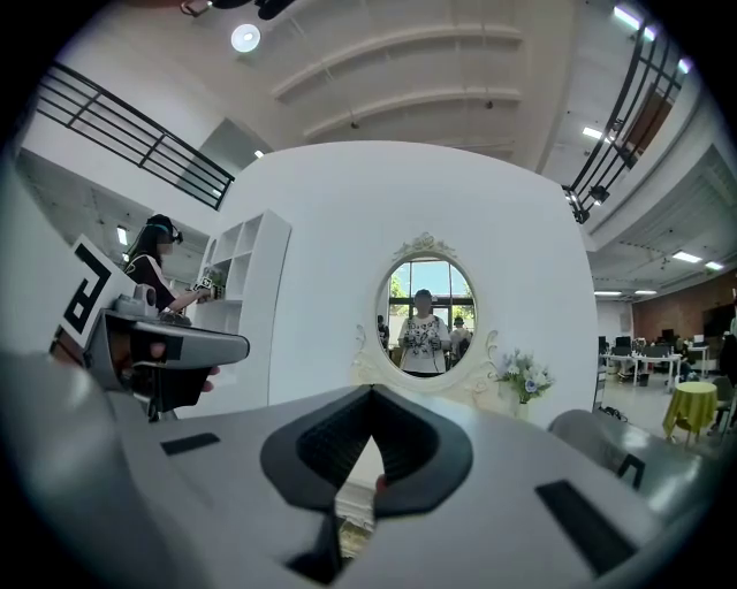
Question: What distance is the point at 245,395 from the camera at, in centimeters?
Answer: Its depth is about 90.5cm.

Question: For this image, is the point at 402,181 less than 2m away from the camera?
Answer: yep

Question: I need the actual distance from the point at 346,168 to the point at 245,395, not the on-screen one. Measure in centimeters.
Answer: Around 184.4cm.

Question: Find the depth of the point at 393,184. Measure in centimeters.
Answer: I'd say 103.0cm.

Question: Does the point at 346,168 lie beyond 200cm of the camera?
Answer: nope

